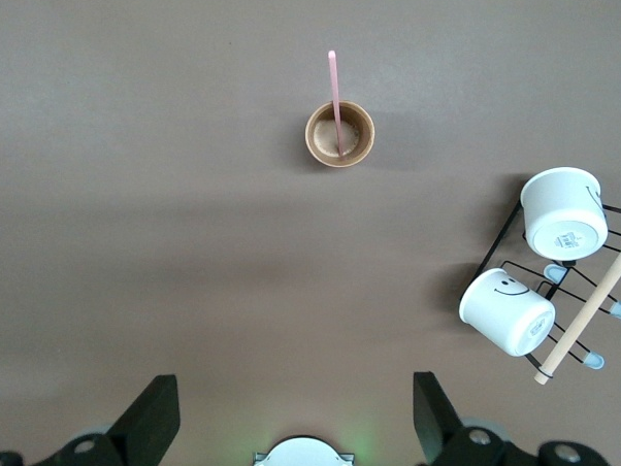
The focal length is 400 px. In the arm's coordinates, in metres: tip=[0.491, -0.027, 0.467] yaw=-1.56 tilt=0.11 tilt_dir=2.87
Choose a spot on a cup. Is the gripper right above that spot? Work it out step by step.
Cup: pixel (499, 306)
Where the gripper would land: (323, 204)
Gap right in the image ≈ 0.229 m
Gap up in the image ≈ -0.114 m
Image right, in the arm's axes = (cos(yaw), sin(yaw)) = (cos(-1.56), sin(-1.56)) = (0.011, -1.000)
Image up, in the arm's axes = (-sin(yaw), cos(yaw)) = (1.000, 0.011)
Move = gap right · image right + gap up · image up = 0.229 · (0.011, -1.000) + (-0.114) · (1.000, 0.011) = (-0.111, -0.230) m
New position = tip + move = (0.491, -0.027) + (-0.111, -0.230) = (0.380, -0.257) m
Length of the move = √((-0.111)² + (-0.230)²) = 0.255 m
Lined up (within 0.02 m)? 0.255 ≥ 0.02, so no
